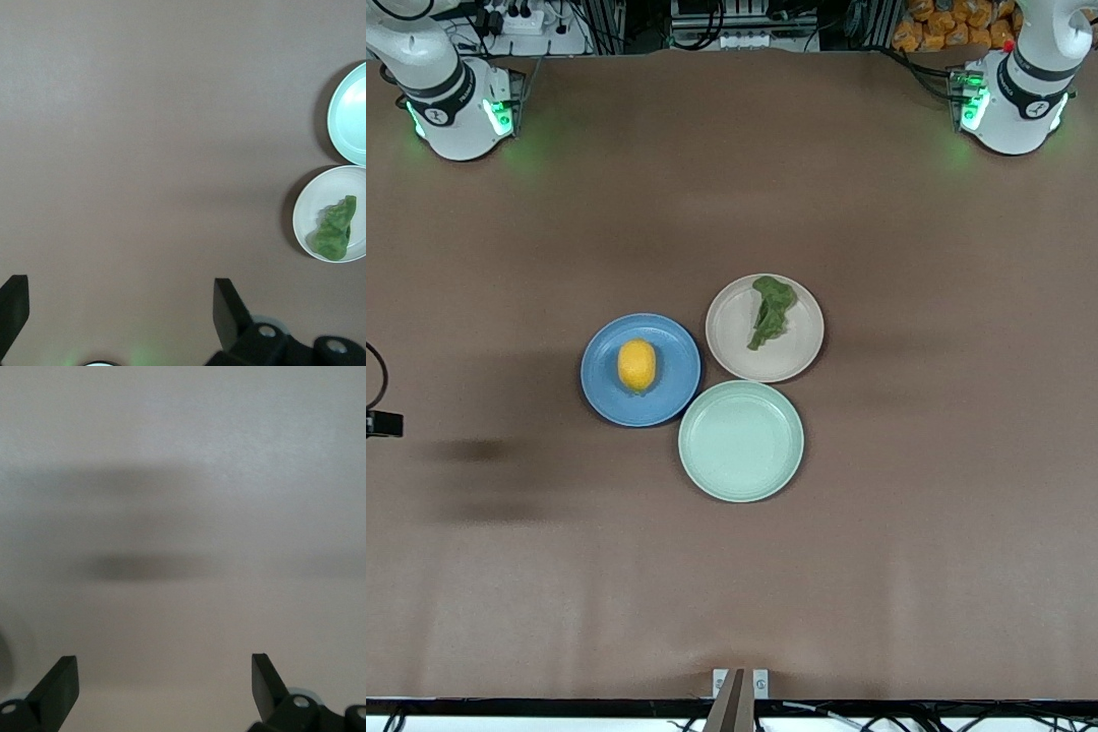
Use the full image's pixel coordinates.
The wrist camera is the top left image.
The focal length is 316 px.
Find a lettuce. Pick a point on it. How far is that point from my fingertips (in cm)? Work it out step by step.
Where the fingertips would meet: pixel (121, 293), depth ~ 16.4 cm
Lettuce: pixel (335, 229), depth ~ 59.8 cm
Forward = object depth - fingertip depth = 59.8 - 16.4 = 43.4 cm
Right of the fingertips ~ 38.3 cm
Down from the fingertips ~ 4.2 cm
Distance = sqrt(forward**2 + right**2 + down**2) = sqrt(43.4**2 + 38.3**2 + 4.2**2) = 58.0 cm
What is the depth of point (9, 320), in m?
0.13
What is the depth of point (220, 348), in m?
0.69
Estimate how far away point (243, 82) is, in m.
0.57
